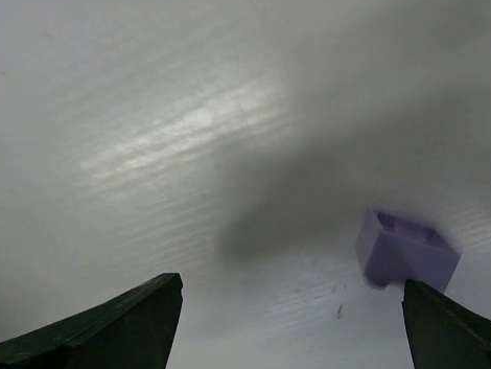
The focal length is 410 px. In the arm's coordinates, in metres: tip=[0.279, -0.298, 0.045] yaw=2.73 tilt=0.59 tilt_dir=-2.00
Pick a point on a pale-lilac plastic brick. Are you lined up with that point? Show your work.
Pale-lilac plastic brick: at (407, 249)
Going straight down, the gripper lands at: (292, 256)
Gap right in the image ≈ 0.045 m
Gap up in the image ≈ 0.012 m
Image right, in the arm's axes = (cos(yaw), sin(yaw)) = (cos(2.73), sin(2.73)) = (-0.916, 0.400)
Image up, in the arm's axes = (-sin(yaw), cos(yaw)) = (-0.400, -0.916)
Move = gap right × image right + gap up × image up = 0.045 × (-0.916, 0.400) + 0.012 × (-0.400, -0.916) = (-0.046, 0.007) m
Goal = tip + move = (0.279, -0.298) + (-0.046, 0.007) = (0.233, -0.291) m
Length of the move = √((-0.046)² + 0.007²) = 0.047 m
Lined up (within 0.02 m)? 0.047 ≥ 0.02, so no
